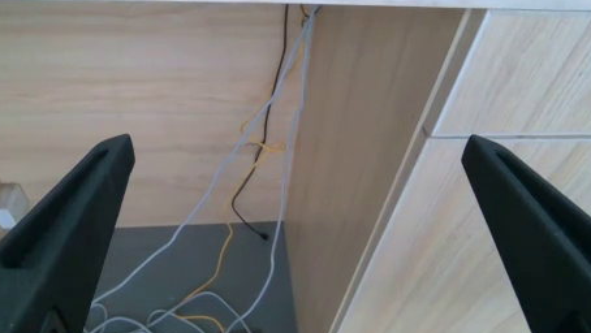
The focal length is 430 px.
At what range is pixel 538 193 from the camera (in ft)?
0.37

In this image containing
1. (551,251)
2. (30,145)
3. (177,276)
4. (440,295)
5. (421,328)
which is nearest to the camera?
(551,251)

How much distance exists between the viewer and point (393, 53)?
493 millimetres

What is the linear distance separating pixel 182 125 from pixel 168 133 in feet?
0.14

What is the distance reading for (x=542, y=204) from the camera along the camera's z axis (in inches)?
4.33

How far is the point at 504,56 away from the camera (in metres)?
0.39

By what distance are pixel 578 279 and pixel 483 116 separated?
0.39 m

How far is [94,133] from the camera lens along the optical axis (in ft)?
3.22

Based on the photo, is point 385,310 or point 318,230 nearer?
point 385,310

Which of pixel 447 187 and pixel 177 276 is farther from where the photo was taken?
pixel 177 276

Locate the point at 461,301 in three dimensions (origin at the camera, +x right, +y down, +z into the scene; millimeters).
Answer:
(272, 223, 734)

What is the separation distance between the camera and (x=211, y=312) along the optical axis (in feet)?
3.63

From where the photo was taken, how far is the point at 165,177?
1.12 meters

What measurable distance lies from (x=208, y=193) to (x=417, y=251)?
2.309 feet

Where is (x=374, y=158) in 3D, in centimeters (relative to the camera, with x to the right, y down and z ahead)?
(9.8, -1.0, 55.7)

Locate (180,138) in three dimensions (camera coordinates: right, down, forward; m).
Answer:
(-0.279, -0.066, 1.021)

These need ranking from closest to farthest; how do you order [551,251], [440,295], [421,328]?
[551,251] < [440,295] < [421,328]

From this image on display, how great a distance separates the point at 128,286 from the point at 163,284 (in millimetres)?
92

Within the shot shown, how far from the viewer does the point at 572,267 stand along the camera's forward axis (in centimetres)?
9.1

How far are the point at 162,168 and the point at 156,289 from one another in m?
0.32

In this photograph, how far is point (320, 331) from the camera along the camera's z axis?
86.4 cm

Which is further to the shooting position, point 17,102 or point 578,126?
point 17,102

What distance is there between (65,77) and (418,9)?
73.4 cm
